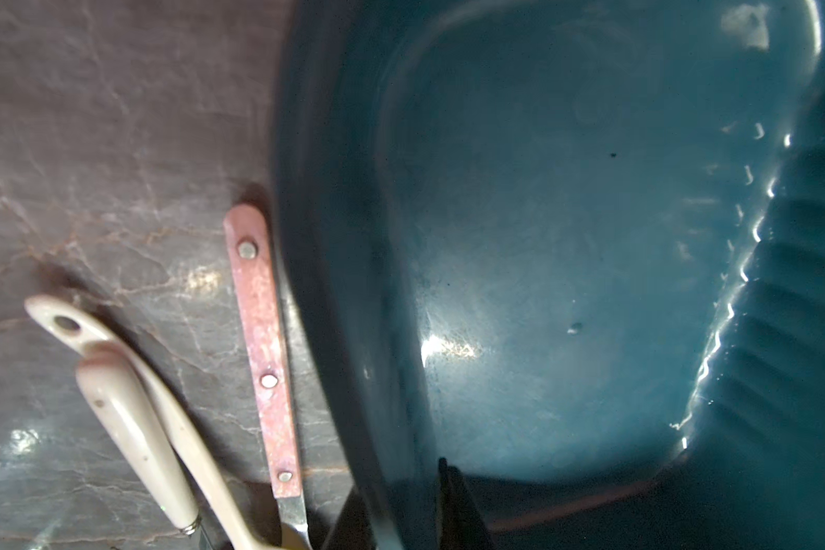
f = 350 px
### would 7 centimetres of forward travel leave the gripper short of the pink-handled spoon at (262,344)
no

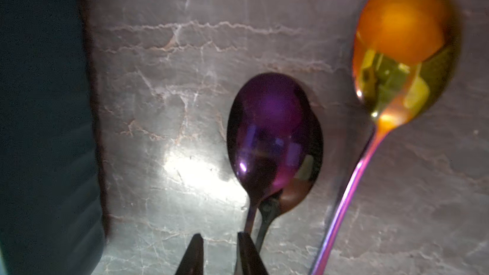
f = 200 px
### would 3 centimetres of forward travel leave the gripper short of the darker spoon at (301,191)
no

